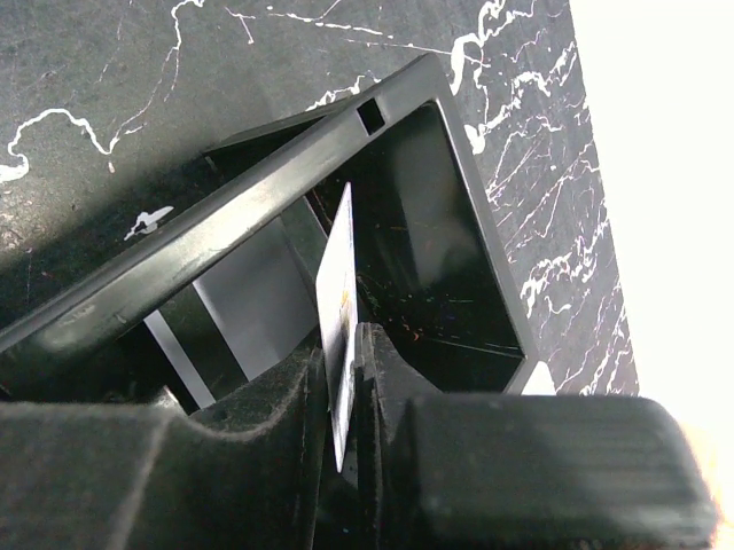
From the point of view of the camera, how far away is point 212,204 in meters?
0.081

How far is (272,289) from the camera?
0.526ft

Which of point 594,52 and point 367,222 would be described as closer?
point 367,222

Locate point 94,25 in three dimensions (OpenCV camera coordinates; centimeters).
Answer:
(-8.1, -7.6, 13.3)

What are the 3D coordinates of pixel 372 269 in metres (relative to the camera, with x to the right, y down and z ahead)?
(0.002, -0.004, 0.191)

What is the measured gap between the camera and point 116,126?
0.455 feet

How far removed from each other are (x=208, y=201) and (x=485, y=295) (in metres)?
0.108

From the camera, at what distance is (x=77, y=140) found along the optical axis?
13.2cm

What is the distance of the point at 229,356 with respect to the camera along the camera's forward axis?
0.148m

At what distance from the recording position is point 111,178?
0.455 ft

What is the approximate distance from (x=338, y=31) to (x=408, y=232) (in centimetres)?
10.1

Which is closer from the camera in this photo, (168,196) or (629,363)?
(168,196)

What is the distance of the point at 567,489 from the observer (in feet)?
0.099

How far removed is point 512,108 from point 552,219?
0.320 feet

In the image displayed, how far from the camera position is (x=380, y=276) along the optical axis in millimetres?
191

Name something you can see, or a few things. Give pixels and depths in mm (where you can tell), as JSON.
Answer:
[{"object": "tray", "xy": [264, 178], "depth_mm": 87}, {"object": "card", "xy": [336, 285]}]

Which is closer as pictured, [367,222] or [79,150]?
[79,150]

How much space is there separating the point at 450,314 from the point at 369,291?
1.62 inches
